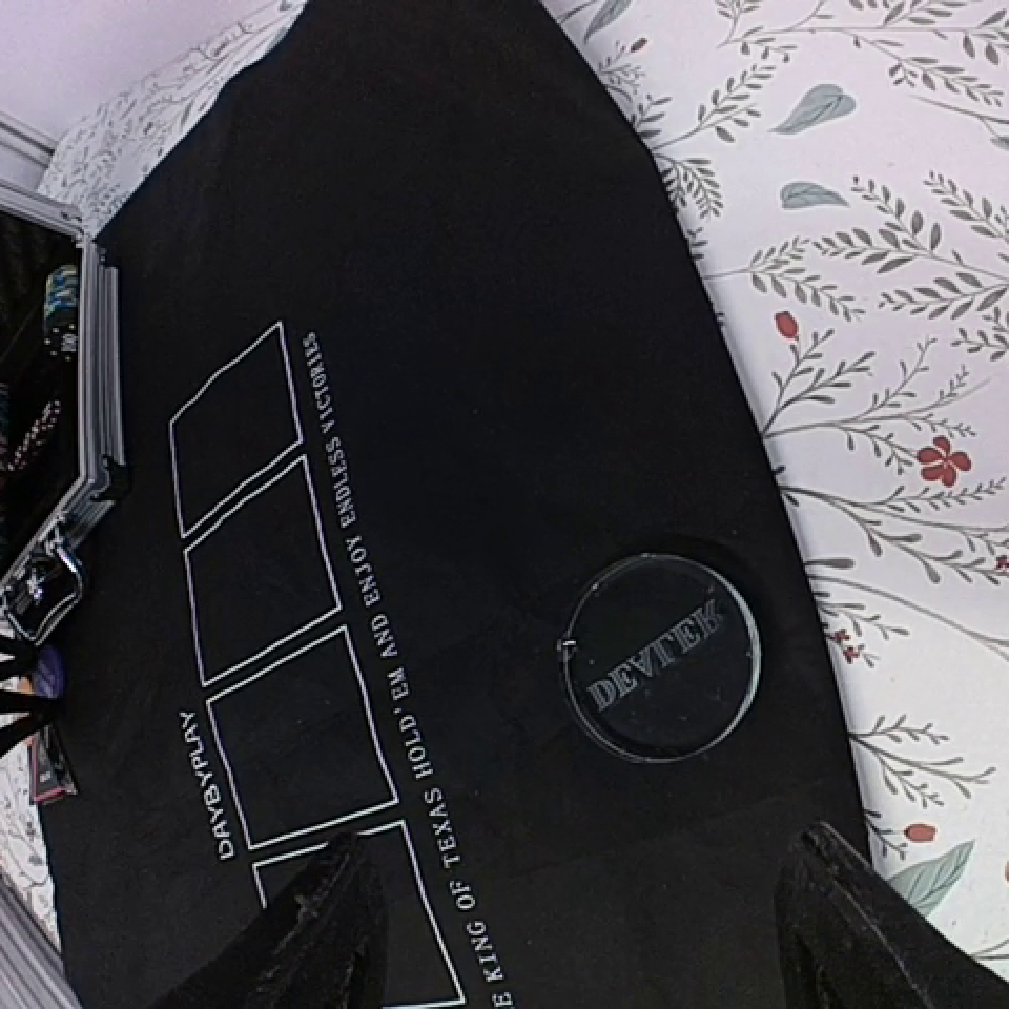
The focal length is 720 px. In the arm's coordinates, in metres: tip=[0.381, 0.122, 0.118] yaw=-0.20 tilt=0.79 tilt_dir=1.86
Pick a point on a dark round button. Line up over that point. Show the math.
Dark round button: at (659, 650)
Spot straight below the gripper: (743, 768)
Offset right in the image: about -0.023 m
Offset up in the image: about 0.035 m
Image right, in the arm's axes = (cos(yaw), sin(yaw)) = (cos(-0.20), sin(-0.20)) = (0.980, -0.199)
Image up, in the arm's axes = (-sin(yaw), cos(yaw)) = (0.199, 0.980)
Move = offset right * image right + offset up * image up = -0.023 * (0.980, -0.199) + 0.035 * (0.199, 0.980) = (-0.016, 0.039) m
Target = tip + move = (0.381, 0.122) + (-0.016, 0.039) = (0.365, 0.161) m
Distance to move = sqrt((-0.016)^2 + 0.039^2) = 0.042 m
Already lined up (within 0.02 m)? 0.042 >= 0.02, so no
